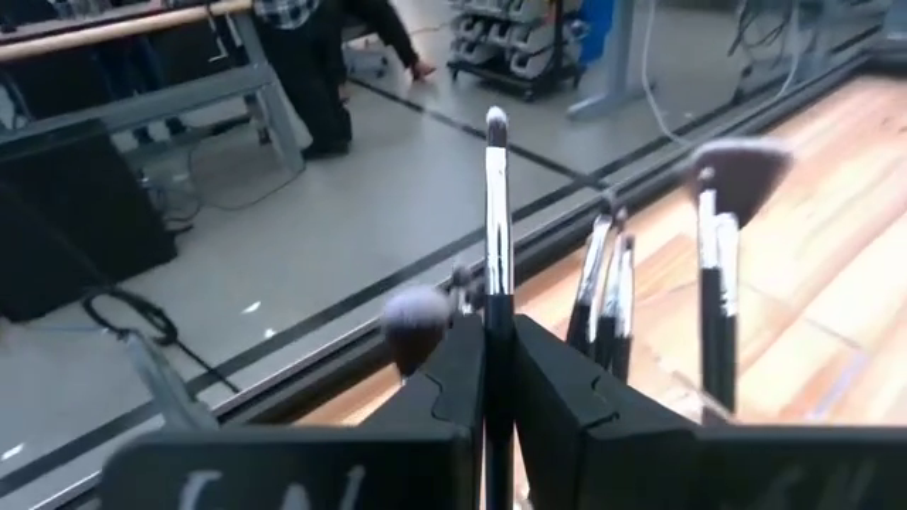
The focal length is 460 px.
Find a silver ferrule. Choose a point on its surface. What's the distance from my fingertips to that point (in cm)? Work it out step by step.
Where the fingertips would meet: at (499, 339), depth: about 11.0 cm
Silver ferrule: at (726, 220), depth: about 17.7 cm
Forward = object depth - fingertip depth = 17.7 - 11.0 = 6.7 cm
Right of the fingertips: about 9.4 cm
Down from the fingertips: about -3.4 cm
Total distance = sqrt(forward^2 + right^2 + down^2) = sqrt(6.7^2 + 9.4^2 + (-3.4)^2) = 12.0 cm
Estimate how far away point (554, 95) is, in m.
2.852
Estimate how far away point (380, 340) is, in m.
0.266
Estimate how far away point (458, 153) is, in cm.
235.7
